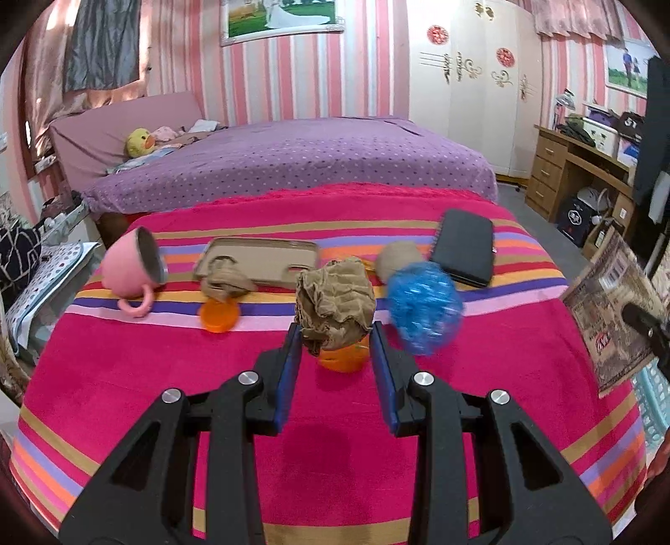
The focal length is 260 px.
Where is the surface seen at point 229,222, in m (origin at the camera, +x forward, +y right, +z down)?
(0.363, -0.158, -0.066)

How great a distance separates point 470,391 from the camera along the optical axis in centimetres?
16.3

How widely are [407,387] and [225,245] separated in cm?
30.7

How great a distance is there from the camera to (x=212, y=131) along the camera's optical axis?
2.207 metres

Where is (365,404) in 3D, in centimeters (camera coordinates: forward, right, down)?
(16.4, 2.2, 9.7)

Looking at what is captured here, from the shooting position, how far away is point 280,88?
227.8 centimetres

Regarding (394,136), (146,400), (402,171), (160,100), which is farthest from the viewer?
(160,100)

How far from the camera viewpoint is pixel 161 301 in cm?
24.8

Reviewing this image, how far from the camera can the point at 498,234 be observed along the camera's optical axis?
1.105 feet

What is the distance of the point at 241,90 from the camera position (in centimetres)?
224.4

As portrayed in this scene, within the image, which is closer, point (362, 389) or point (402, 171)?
point (362, 389)

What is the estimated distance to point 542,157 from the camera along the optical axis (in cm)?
149.0

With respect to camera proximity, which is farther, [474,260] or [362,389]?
[474,260]

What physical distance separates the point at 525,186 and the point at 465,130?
38.35 inches

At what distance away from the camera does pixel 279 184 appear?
37.05 inches

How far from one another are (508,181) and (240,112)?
9.996 ft

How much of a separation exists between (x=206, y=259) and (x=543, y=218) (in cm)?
235.7
